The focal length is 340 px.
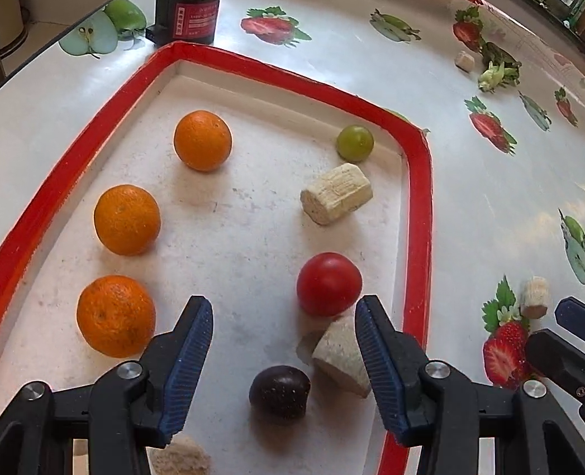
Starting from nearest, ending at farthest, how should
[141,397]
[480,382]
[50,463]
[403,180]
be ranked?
[50,463] < [141,397] < [480,382] < [403,180]

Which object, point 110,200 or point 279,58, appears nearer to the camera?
point 110,200

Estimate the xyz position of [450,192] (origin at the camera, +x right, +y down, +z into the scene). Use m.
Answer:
(0.129, -0.035, 0.259)

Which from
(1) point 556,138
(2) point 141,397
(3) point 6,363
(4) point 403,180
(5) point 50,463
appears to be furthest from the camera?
(1) point 556,138

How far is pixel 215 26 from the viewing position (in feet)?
0.87

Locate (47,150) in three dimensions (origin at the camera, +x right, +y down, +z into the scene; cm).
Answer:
(-15.9, -5.4, 17.7)

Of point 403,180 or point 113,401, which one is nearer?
point 113,401

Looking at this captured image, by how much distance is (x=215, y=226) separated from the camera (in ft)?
0.62

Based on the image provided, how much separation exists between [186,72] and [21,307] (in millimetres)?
202

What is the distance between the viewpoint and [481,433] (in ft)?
0.22

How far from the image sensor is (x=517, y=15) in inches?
34.56

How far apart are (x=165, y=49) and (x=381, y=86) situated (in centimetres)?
20.5

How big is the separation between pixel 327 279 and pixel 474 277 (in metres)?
0.13

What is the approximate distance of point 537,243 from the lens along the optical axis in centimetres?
26.7

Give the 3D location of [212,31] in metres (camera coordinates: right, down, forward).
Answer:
(-0.071, -0.183, 0.261)

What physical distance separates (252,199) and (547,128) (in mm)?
493

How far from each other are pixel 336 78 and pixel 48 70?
25.0 centimetres

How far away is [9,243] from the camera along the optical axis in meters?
0.12

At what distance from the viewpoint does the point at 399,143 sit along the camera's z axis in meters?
0.25

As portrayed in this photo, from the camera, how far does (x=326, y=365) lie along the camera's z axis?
0.489ft

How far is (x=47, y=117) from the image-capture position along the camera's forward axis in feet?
0.61

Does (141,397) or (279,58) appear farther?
(279,58)

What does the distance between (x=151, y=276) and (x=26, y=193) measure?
0.325 feet
